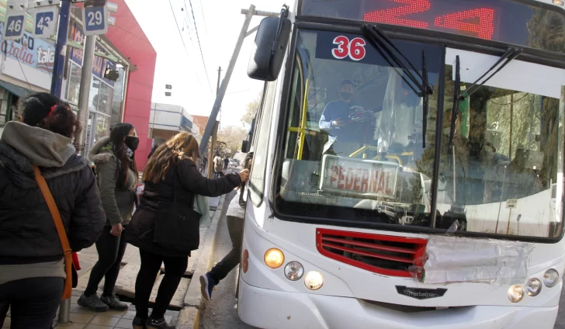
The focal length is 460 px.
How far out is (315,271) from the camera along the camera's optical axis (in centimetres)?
321

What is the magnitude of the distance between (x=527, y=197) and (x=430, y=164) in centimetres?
85

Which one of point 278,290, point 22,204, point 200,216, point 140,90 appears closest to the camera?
point 22,204

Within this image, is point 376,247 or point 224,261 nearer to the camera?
point 376,247

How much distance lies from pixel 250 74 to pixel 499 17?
2.06 meters

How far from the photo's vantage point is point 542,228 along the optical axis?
3557 mm

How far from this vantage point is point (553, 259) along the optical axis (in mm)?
3559

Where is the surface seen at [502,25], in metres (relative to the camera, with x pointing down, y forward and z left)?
(-1.11, 3.67, -1.75)

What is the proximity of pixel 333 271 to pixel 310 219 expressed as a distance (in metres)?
0.39

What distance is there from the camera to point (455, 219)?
3.41 m

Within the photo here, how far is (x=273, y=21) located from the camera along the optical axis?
339 centimetres

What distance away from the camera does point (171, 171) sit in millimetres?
3713

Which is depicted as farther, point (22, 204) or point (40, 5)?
point (40, 5)

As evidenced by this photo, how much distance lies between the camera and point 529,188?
3.58 m

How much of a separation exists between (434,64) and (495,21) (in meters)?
0.69

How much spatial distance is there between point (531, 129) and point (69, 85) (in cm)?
1335

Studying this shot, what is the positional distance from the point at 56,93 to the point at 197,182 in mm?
1995

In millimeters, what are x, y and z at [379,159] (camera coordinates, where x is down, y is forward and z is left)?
(-37, 3408, -719)

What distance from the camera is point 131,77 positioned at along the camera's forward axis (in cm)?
2148

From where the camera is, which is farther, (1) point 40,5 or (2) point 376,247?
(1) point 40,5

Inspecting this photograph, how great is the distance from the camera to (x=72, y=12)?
10.6 m

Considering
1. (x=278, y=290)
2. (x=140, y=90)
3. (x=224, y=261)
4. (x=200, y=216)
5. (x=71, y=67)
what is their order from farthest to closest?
(x=140, y=90) → (x=71, y=67) → (x=224, y=261) → (x=200, y=216) → (x=278, y=290)

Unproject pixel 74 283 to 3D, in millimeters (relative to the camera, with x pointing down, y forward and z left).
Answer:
(679, 2631, 1182)
